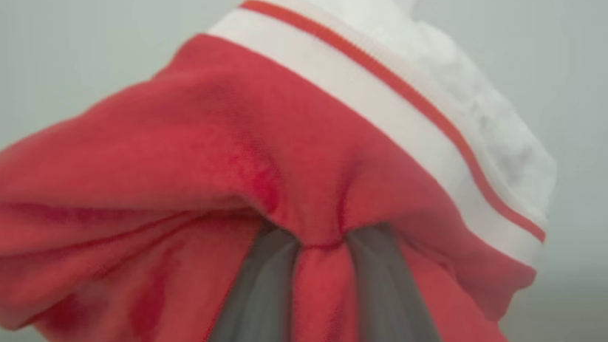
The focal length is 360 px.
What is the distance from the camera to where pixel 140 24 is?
0.421 metres

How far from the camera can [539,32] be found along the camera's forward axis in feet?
1.444

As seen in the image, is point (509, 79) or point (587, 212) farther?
point (587, 212)

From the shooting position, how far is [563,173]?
1.721ft

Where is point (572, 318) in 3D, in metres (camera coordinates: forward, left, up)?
(0.432, -0.343, -0.192)

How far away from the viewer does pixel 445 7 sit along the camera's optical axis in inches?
16.70

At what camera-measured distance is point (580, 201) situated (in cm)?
55.0

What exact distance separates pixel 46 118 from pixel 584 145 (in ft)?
2.464

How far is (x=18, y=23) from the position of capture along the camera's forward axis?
16.41 inches

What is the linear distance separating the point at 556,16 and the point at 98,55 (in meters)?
0.581

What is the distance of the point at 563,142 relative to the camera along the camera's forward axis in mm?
505

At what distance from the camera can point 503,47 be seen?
44.6cm

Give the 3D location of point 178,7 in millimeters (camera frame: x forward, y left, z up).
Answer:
(415, 144, 188)

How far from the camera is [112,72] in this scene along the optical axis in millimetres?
442

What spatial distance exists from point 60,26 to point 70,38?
0.65 inches

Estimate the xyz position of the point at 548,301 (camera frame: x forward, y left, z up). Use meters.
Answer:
(0.635, -0.455, -0.246)

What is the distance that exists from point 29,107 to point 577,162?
30.15 inches

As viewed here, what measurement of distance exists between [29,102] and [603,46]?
2.483ft

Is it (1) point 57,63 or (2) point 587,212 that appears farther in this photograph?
(2) point 587,212

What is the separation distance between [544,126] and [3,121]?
0.722 metres
